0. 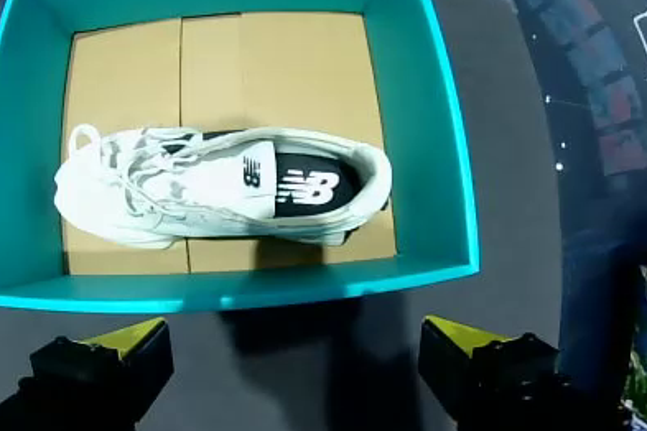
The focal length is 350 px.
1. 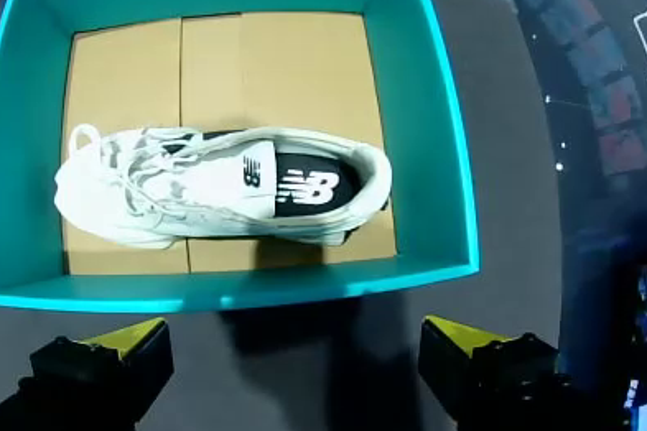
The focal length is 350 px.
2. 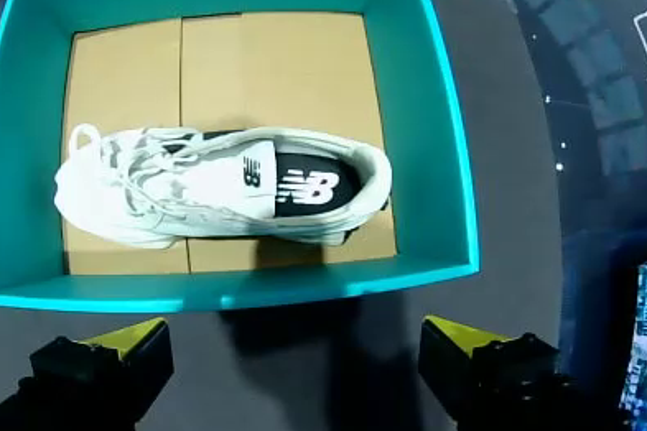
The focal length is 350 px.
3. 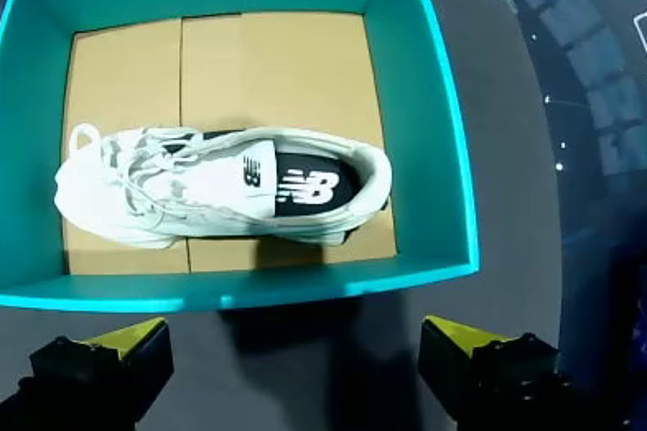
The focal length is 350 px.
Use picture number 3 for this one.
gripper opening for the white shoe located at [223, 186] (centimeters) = 8
